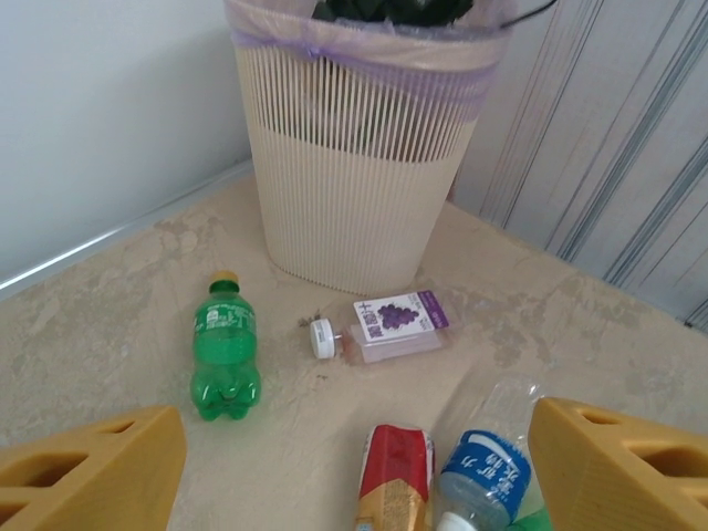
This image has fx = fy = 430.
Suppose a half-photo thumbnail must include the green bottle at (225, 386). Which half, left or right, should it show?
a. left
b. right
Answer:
a.
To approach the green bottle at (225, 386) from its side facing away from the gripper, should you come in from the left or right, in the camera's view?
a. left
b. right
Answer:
a.
